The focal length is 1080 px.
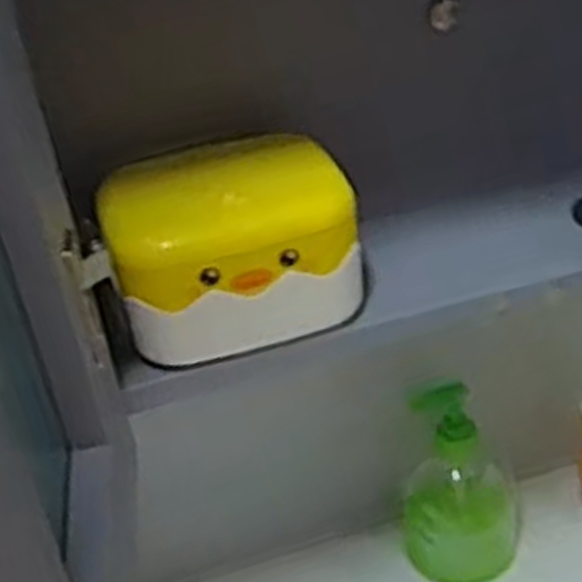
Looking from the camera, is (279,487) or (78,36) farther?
(279,487)

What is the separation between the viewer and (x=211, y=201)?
21.46 inches

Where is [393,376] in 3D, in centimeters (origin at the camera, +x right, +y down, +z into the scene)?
(8.0, 6.7, 84.1)

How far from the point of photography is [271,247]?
0.543 meters

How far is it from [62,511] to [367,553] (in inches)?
16.86

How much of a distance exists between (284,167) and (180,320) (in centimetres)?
9.5

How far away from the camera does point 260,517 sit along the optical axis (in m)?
0.851

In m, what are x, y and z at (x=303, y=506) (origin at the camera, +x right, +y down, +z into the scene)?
(0.010, 0.172, 0.857)

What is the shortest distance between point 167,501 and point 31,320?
40.9 cm

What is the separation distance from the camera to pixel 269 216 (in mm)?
546

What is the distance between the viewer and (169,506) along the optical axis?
833 mm

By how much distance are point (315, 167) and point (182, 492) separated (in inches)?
14.09

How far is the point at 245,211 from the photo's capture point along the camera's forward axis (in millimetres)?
545

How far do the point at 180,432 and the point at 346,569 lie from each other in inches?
6.66

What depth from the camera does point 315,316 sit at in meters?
0.557

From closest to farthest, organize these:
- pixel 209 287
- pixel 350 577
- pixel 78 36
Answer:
pixel 209 287
pixel 78 36
pixel 350 577

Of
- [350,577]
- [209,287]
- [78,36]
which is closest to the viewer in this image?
[209,287]

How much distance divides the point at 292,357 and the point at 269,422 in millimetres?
54

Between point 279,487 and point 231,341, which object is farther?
point 279,487

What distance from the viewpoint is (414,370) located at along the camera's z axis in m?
0.844

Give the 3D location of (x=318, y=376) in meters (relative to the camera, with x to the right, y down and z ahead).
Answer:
(0.022, 0.067, 0.837)

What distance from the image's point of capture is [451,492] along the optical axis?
0.790m

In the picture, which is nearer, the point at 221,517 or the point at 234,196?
the point at 234,196
